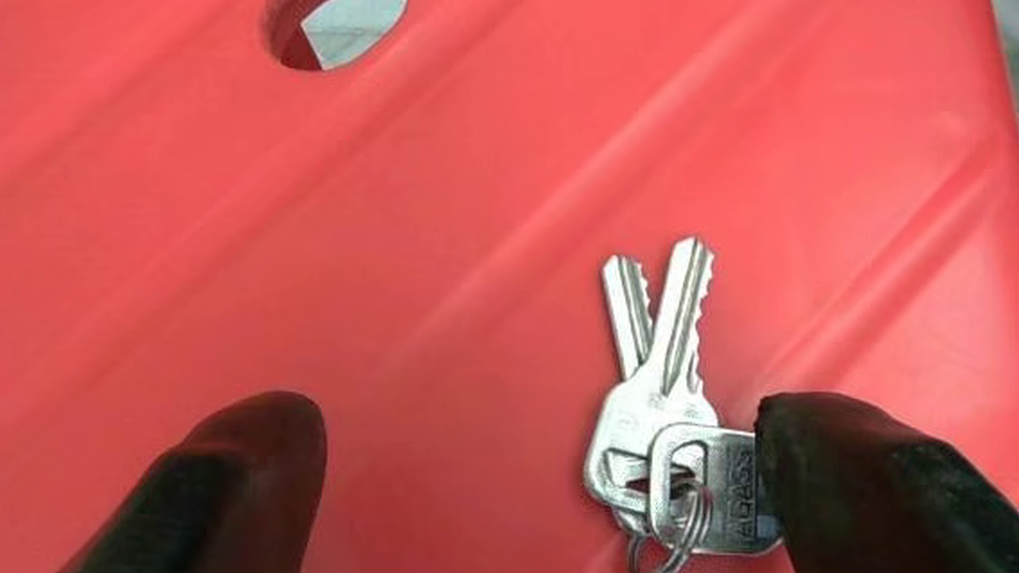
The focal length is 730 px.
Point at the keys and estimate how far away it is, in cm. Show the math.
Pixel: (658, 414)
Endpoints: (621, 257), (694, 554)
Span in the image = sqrt((694 - 621)^2 + (554 - 257)^2) = 306 px
True span ≈ 4.6 cm
Distance = focal length * true span / span in the image = 730 * 4.6 / 306 = 11.0 cm
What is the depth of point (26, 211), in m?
0.131
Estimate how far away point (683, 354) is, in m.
0.108
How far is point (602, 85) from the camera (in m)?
0.124
